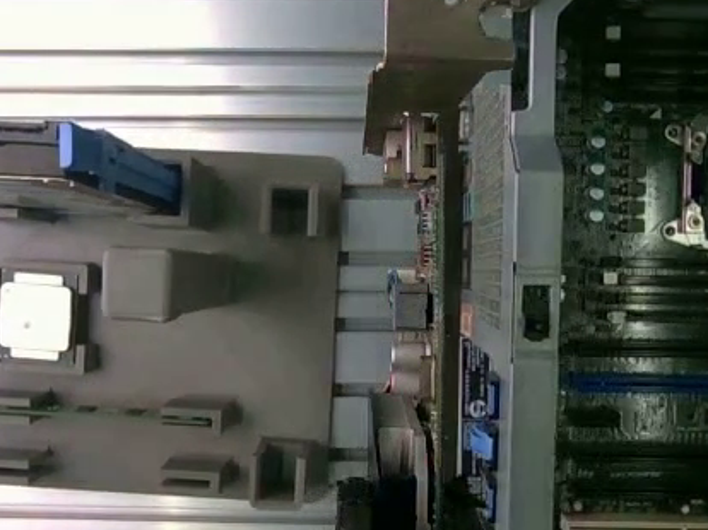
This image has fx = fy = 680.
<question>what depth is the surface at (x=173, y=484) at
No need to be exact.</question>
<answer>386 millimeters.</answer>
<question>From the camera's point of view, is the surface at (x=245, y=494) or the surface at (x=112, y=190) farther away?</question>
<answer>The surface at (x=245, y=494).</answer>
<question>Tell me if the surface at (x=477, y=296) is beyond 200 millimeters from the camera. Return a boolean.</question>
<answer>True</answer>
